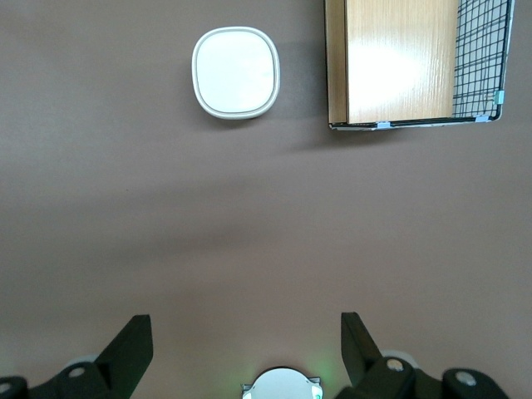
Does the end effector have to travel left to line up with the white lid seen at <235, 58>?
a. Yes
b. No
a. Yes
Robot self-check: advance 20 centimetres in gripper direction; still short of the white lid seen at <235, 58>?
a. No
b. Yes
b. Yes
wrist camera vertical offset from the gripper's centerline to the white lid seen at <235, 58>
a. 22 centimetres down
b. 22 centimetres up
b. 22 centimetres up
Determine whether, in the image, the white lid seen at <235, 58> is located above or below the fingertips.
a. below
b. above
b. above
